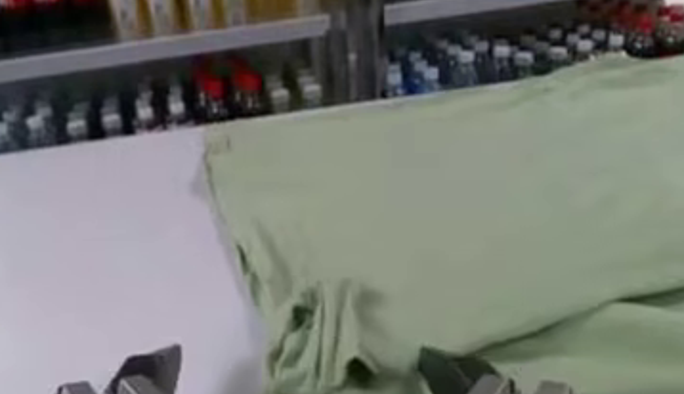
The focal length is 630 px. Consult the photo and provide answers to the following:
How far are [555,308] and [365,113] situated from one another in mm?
255

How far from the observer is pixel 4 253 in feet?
1.128

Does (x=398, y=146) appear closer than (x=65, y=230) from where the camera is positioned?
No

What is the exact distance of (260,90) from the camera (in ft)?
4.466

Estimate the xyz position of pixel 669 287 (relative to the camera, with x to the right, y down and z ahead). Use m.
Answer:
(0.146, 0.041, 0.303)

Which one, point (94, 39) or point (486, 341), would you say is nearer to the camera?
point (486, 341)

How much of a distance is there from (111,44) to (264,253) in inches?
40.81

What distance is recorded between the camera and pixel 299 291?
0.301 metres

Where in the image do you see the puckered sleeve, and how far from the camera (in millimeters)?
(320, 343), 268 millimeters

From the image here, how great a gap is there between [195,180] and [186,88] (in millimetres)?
1081

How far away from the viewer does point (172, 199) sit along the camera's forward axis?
1.311 ft

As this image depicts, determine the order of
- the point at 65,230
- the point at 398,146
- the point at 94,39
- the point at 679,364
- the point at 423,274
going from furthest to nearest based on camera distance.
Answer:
1. the point at 94,39
2. the point at 398,146
3. the point at 65,230
4. the point at 423,274
5. the point at 679,364

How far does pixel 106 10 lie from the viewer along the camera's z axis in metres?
1.222

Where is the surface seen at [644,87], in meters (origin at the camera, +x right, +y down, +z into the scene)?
(0.233, -0.085, 0.524)

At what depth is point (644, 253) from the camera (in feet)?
1.063

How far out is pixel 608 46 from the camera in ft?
5.002

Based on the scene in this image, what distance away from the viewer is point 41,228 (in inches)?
14.59

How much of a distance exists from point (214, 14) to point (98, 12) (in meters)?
0.234
